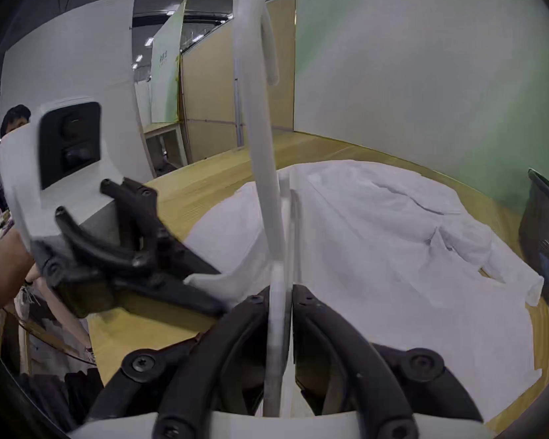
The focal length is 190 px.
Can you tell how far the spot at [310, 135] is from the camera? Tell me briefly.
I'd say 69.1 cm.
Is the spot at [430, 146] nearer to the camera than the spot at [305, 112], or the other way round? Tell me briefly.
The spot at [430, 146] sits closer.
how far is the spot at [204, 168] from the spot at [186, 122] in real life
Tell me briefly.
Straight line: 147.5 cm.
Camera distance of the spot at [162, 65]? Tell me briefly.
Its depth is about 142.2 cm.
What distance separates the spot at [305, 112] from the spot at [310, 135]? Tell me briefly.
Roughly 9.6 cm.
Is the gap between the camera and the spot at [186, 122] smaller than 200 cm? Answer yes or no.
Yes.
